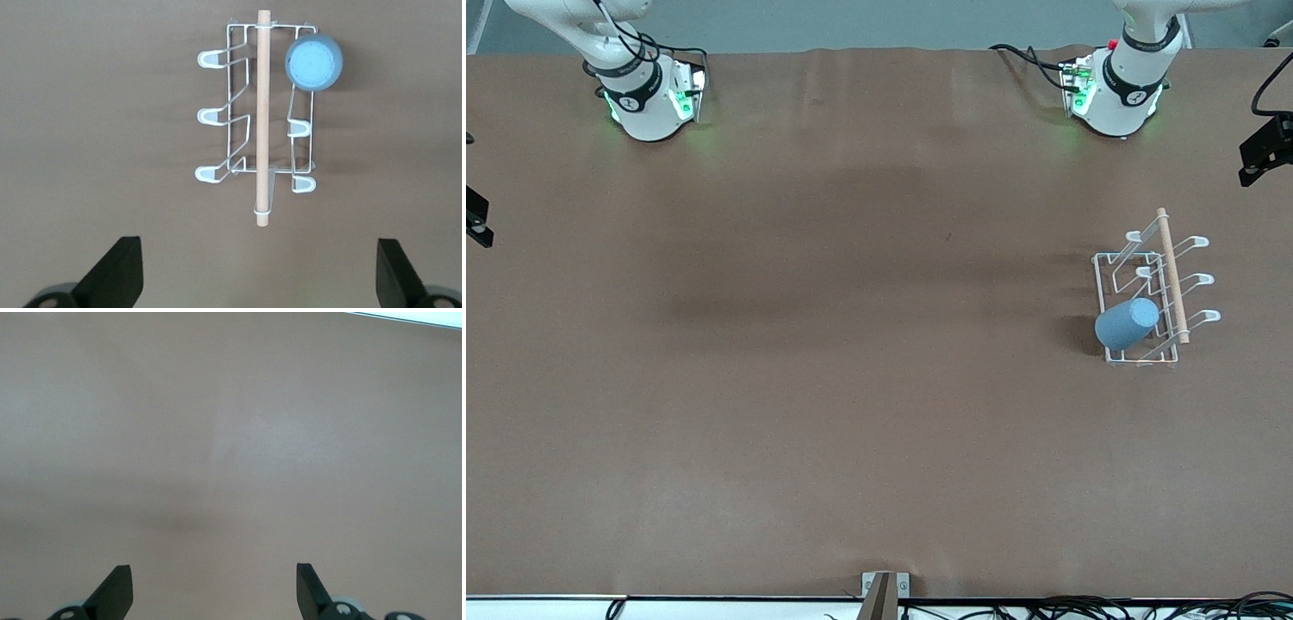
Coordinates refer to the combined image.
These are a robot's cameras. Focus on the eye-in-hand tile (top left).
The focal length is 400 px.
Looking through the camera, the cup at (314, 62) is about 17.7 in away.
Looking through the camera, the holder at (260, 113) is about 17.8 in away.
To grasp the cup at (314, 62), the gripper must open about 2.6 in.
